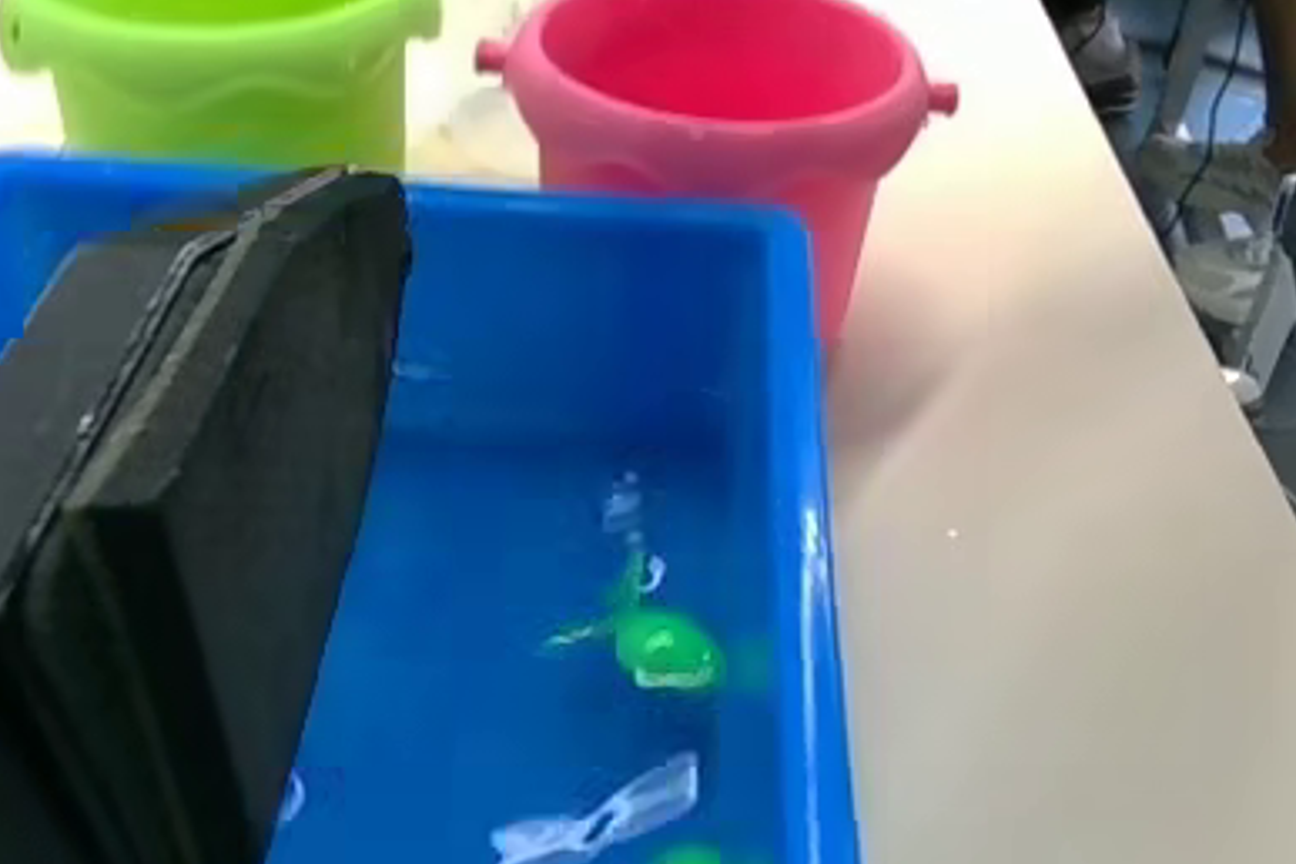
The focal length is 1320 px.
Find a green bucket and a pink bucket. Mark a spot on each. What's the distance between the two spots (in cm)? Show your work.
Green bucket: pixel (152, 58), depth ~ 33.5 cm
Pink bucket: pixel (731, 85), depth ~ 40.6 cm
Gap in the image plane ~ 14.7 cm
Depth gap = 40.6 - 33.5 = 7.1 cm
Straight-line distance = sqrt(gap in the image plane**2 + depth gap**2) = sqrt(14.7**2 + 7.1**2) = 16.3 cm
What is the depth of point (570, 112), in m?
0.329
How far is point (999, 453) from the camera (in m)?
0.368
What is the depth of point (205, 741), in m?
0.065
